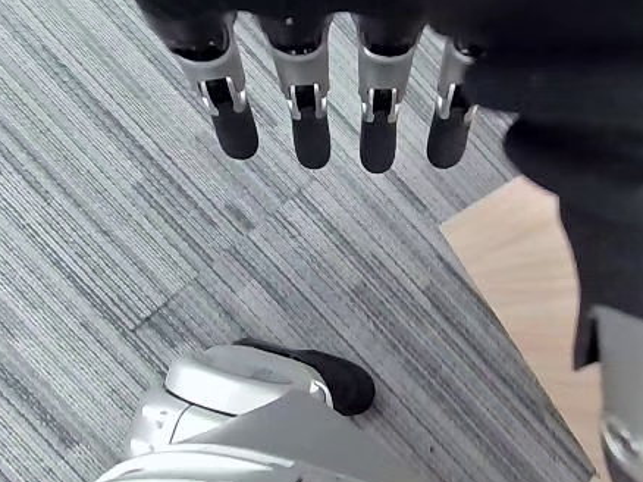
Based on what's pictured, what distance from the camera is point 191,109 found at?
2.047 ft

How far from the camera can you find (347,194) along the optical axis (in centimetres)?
63.9

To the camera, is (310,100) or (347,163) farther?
(347,163)

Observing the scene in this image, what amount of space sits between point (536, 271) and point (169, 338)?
1.412 feet

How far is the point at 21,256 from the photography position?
0.543 metres

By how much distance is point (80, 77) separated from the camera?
60.4cm

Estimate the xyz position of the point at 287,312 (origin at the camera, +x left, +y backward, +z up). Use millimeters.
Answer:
(44, -583, -92)

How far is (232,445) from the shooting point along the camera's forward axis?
0.513 feet

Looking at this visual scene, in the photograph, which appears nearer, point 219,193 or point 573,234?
point 573,234

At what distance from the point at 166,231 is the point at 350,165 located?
0.266 m

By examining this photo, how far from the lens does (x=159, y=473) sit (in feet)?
0.470

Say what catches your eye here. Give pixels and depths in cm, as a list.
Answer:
- carpet [25, 172]: 56.5 cm

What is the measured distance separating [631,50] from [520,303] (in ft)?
1.745

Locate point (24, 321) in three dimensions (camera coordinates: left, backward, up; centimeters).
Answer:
(33.0, -52.8, -8.9)

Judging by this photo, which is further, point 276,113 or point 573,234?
point 276,113

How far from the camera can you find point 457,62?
99 millimetres

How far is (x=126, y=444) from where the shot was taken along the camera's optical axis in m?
0.514

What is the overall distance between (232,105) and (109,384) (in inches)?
18.98
